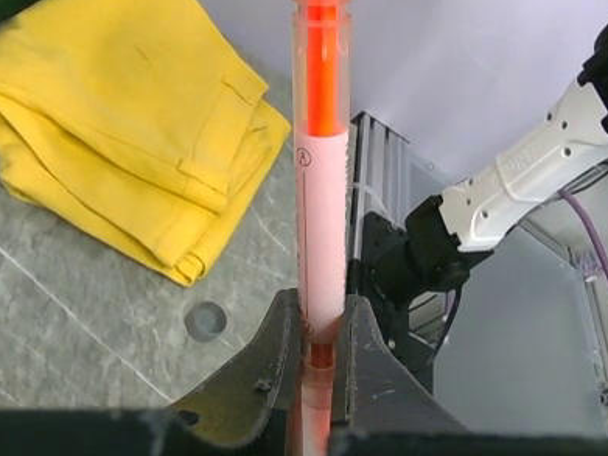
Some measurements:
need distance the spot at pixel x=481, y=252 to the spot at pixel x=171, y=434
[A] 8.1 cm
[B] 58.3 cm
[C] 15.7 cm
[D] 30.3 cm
[B]

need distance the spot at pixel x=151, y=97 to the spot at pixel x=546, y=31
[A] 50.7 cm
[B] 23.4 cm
[A]

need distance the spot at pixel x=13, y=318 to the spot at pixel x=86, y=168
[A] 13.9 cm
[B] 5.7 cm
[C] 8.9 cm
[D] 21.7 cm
[A]

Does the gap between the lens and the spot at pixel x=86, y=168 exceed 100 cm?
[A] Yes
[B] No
[B]

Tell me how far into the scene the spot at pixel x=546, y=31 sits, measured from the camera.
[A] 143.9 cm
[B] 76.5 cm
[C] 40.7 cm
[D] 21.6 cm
[B]

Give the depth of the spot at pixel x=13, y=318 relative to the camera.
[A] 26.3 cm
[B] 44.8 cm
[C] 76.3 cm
[B]

